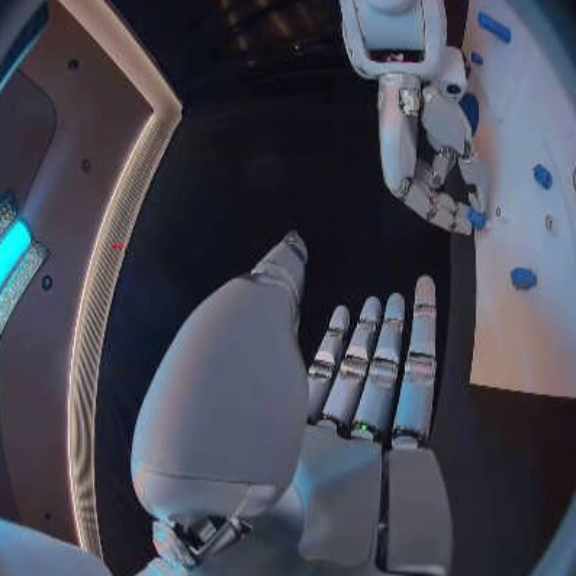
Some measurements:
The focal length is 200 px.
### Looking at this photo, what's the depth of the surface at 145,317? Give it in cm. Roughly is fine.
84 centimetres.

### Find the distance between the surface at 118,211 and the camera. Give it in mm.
1088 millimetres.

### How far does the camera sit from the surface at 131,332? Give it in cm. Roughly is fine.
85 centimetres.

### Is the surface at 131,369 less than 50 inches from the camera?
Yes.

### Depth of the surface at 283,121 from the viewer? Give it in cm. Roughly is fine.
92 centimetres.

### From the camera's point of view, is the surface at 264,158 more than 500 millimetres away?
Yes.

